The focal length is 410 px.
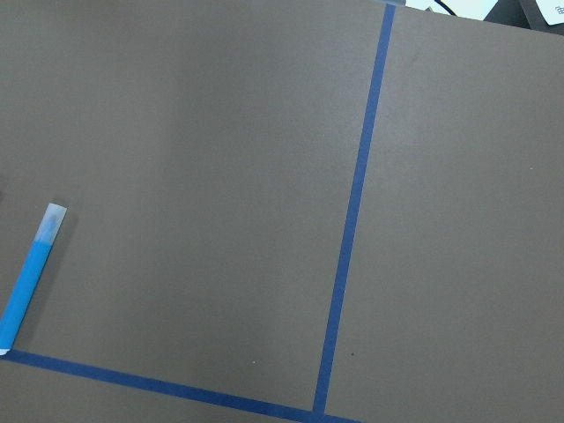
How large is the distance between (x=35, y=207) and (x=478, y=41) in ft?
1.507

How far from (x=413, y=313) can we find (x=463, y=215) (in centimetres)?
10.2

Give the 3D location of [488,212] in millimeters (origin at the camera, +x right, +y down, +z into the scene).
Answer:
(192, 3, 377)

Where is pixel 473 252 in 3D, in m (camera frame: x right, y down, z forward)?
(0.174, 0.039, 0.369)

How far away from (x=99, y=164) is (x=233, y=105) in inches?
5.46

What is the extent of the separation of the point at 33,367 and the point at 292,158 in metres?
0.290

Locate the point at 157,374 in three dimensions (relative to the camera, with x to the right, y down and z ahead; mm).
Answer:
(-106, 140, 346)

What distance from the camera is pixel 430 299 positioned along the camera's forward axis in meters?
0.361

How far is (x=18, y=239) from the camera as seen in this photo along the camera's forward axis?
1.204ft

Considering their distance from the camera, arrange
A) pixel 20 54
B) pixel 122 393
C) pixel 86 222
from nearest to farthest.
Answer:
pixel 122 393, pixel 86 222, pixel 20 54

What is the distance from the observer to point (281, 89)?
0.398 meters

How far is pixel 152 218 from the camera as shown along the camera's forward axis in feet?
1.221

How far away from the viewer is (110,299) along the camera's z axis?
35.8 centimetres

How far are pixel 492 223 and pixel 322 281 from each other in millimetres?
167

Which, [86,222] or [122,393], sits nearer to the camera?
[122,393]

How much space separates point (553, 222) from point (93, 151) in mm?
435

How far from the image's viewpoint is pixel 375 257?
0.368 metres

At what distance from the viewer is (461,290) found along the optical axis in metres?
0.363

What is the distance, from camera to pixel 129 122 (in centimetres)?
39.0

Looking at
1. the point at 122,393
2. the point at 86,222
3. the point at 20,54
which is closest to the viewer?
the point at 122,393

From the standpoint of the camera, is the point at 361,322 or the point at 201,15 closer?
the point at 361,322

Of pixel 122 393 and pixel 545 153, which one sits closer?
pixel 122 393

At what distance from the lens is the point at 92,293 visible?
35.8cm
